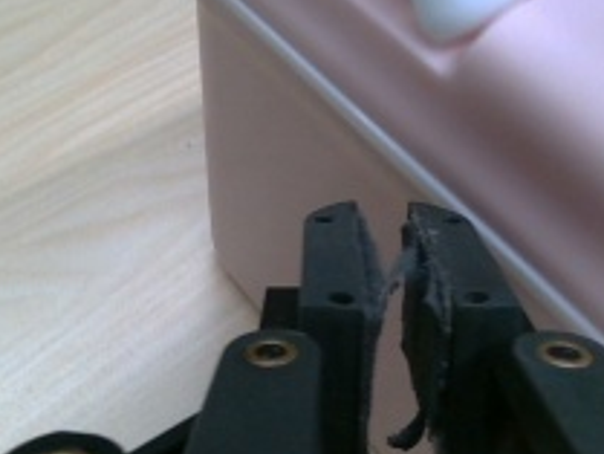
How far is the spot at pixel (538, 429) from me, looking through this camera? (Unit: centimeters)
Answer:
6.3 centimetres, roughly.
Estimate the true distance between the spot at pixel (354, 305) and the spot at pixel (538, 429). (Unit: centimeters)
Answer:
I'd say 2.6 centimetres.
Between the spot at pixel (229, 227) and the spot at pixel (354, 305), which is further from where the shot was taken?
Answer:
The spot at pixel (229, 227) is the farther one.
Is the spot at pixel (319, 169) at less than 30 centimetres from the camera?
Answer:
yes
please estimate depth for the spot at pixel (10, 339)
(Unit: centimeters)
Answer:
I'd estimate 21.6 centimetres.
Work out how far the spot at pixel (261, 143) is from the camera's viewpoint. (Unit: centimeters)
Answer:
The spot at pixel (261, 143) sits about 16.0 centimetres away.
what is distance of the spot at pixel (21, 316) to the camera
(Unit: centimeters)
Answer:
About 22.1 centimetres from the camera.
